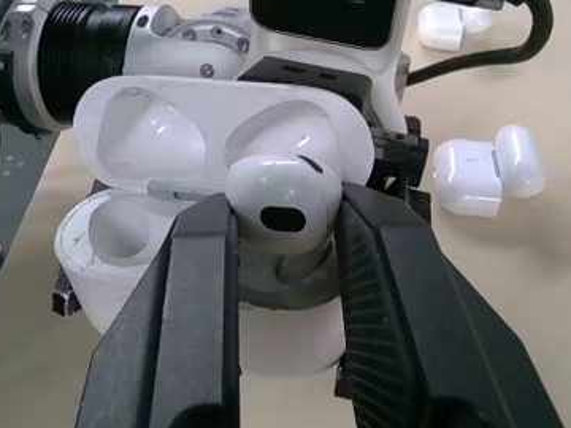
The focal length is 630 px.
Of the two, the earbud at 283,197 and the lid at 153,133, which one is farther back?
=> The lid
Set the gripper width for the earbud at 283,197: how wide is it? Roughly is fine.
=> 16 mm
